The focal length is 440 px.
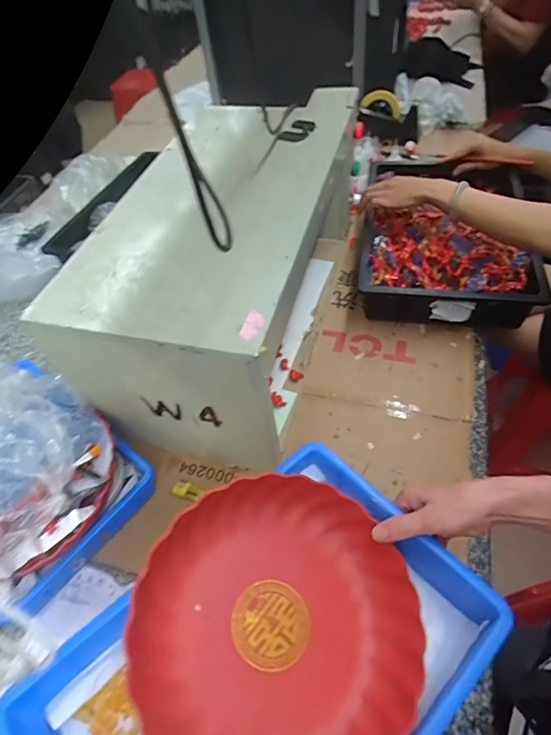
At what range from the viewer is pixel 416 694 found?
14.38 inches

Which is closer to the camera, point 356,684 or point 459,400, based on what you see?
point 356,684

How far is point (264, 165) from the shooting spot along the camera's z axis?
0.688 m

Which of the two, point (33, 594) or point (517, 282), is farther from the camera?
point (517, 282)

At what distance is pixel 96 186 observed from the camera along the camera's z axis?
1133 millimetres

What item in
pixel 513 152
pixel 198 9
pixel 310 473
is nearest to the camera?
pixel 310 473

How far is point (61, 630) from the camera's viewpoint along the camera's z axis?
1.861 feet

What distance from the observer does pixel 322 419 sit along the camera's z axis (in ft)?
2.332

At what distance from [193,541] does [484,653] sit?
0.871 ft

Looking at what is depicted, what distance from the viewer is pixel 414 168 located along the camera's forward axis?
3.333 ft

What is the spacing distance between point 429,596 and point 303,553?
0.128m

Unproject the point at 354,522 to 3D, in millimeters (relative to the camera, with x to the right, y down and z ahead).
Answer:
(80, 156, 445)

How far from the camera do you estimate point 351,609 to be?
1.439 ft

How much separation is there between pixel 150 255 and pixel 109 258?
5.3cm

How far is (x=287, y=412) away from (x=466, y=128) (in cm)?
104.1

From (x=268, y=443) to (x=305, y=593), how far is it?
209 millimetres

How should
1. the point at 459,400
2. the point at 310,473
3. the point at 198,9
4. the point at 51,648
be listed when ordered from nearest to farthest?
the point at 310,473
the point at 51,648
the point at 459,400
the point at 198,9

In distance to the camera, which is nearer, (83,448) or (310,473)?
(310,473)

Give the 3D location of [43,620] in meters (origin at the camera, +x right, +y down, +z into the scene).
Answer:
(-0.303, 0.330, 0.574)

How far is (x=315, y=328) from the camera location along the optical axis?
81.6 cm

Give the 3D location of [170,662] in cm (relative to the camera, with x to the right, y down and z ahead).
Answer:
(-8.5, 23.8, 35.5)

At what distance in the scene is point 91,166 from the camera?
112.9 centimetres

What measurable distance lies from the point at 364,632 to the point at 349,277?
26.21 inches
